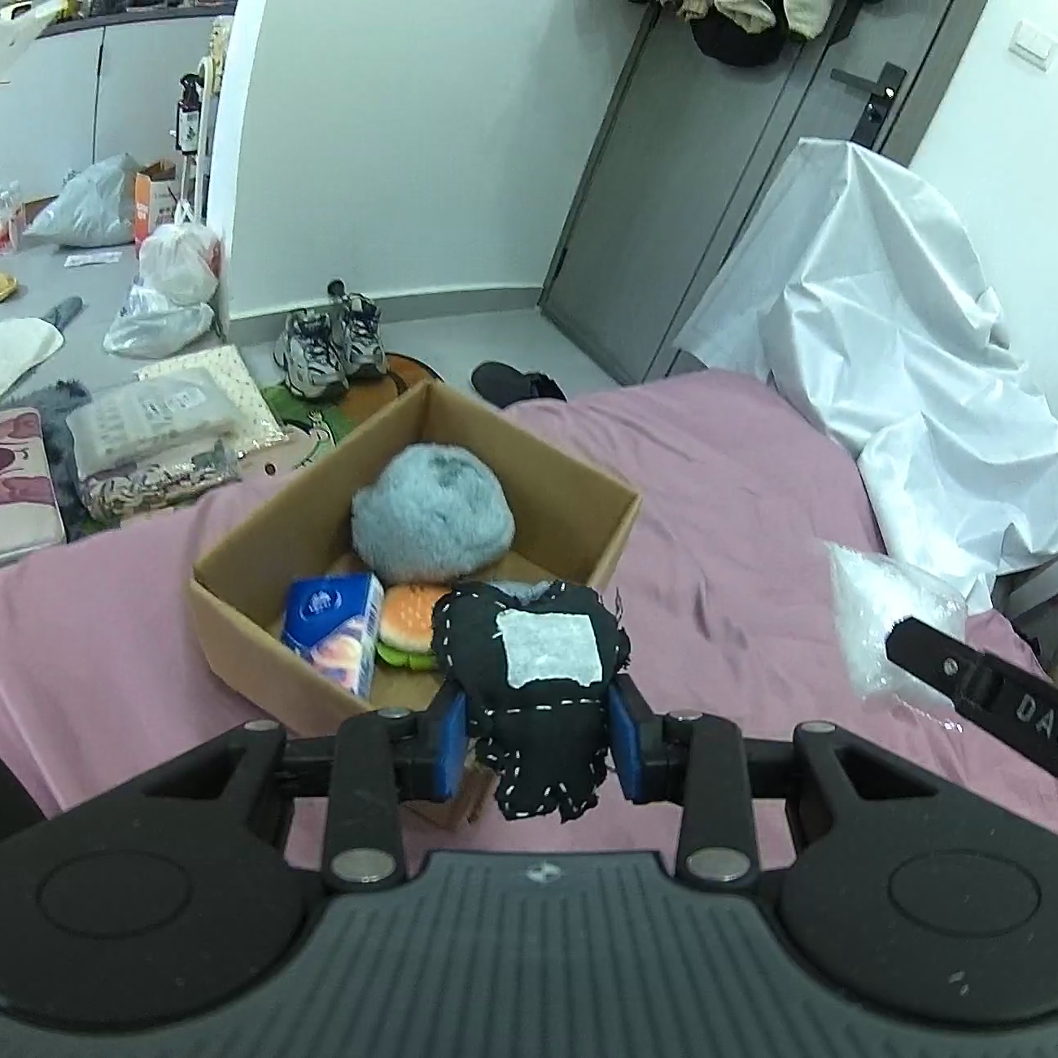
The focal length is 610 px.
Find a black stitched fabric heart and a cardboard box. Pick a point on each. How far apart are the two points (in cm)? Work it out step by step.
Black stitched fabric heart: at (537, 666), depth: about 13.4 cm
Cardboard box: at (573, 512), depth: about 37.1 cm
Gap across the image: about 5.1 cm
Depth gap = 37.1 - 13.4 = 23.7 cm
Straight-line distance = sqrt(gap across the image^2 + depth gap^2) = sqrt(5.1^2 + 23.7^2) = 24.2 cm
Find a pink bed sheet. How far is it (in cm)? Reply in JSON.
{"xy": [67, 655], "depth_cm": 26.1}
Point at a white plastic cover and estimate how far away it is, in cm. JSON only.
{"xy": [854, 295], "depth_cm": 69.1}
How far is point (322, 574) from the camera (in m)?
0.35
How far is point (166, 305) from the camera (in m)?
1.03
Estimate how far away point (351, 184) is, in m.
1.09
